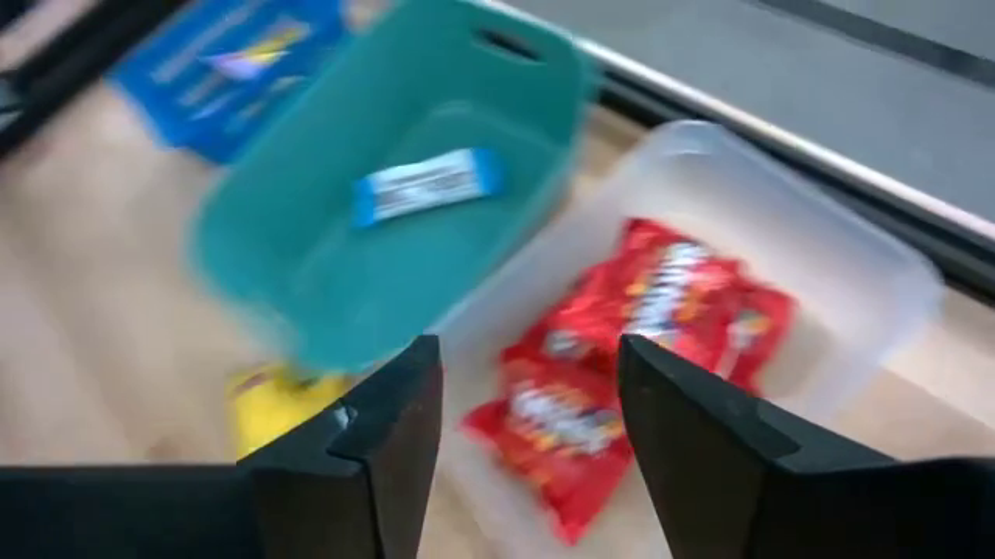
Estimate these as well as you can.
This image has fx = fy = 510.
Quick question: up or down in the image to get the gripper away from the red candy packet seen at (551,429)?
up
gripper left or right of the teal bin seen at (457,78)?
right
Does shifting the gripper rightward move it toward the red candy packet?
yep
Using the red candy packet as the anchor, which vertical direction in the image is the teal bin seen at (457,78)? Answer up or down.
up
